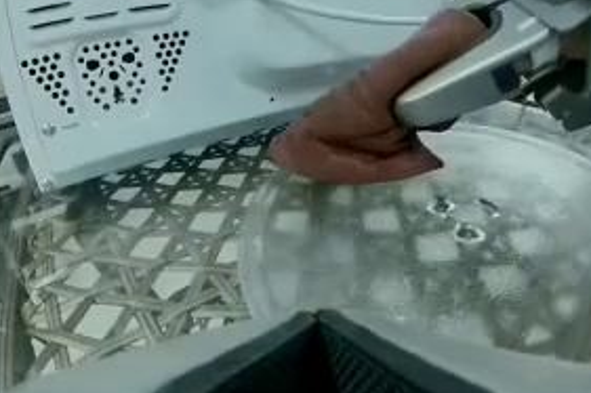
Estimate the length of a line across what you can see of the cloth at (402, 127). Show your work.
Physical size ≈ 7.7 cm
Edge pixels: (362, 71), (432, 168)
Apparent size = √((432 - 362)² + (168 - 71)²) = 120 px
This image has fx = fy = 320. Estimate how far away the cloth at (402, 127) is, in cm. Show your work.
Depth = focal length × physical size / apparent size = 320 × 7.7 / 120 = 20.5 cm
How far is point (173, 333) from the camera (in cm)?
13.2
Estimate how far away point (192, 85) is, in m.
0.227
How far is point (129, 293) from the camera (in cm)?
15.1
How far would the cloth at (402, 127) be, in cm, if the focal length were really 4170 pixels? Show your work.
Depth = focal length × physical size / apparent size = 4170 × 7.7 / 120 = 267.6 cm
